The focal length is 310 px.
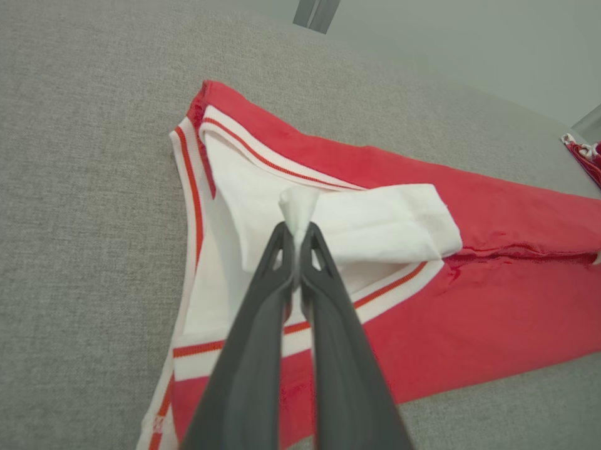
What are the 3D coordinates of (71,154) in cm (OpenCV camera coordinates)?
(-12.2, -3.8, 15.4)

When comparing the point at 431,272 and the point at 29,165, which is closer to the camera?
the point at 29,165

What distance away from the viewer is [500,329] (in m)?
0.20

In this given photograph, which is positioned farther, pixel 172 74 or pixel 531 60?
pixel 531 60

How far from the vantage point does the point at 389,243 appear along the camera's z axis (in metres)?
0.15

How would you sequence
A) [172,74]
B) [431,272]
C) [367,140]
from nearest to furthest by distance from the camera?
1. [431,272]
2. [172,74]
3. [367,140]

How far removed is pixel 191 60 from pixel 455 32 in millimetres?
713

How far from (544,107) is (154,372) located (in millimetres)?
1212

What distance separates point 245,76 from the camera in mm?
242

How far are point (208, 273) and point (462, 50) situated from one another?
858 millimetres

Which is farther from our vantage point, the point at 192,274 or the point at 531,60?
the point at 531,60

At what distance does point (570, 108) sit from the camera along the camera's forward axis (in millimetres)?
945

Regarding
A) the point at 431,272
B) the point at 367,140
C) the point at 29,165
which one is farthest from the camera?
the point at 367,140

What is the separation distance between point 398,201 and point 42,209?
0.18 m

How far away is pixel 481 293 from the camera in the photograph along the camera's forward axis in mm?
208

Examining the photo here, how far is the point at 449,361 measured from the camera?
176 mm

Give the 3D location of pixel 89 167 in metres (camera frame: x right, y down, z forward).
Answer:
(-0.112, -0.030, 0.154)

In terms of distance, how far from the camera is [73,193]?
0.476 ft

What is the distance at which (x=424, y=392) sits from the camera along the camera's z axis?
166mm

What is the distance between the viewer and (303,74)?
277 millimetres

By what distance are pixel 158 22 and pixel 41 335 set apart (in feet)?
0.83

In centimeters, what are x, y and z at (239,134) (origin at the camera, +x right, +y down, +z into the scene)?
(-3.4, -5.1, 16.8)

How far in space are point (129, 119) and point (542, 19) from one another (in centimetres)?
93.7
